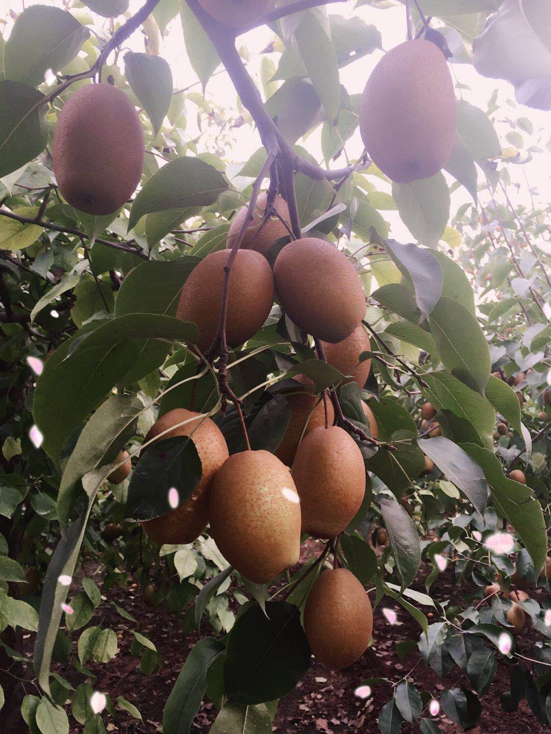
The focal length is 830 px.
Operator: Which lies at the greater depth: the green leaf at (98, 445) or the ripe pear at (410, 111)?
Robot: The ripe pear.
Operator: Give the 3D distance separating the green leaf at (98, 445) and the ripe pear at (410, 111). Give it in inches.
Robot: 12.1 inches.
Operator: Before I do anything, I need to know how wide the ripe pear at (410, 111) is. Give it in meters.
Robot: 0.067 meters.
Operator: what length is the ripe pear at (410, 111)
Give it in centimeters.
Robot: 10.0 centimeters.
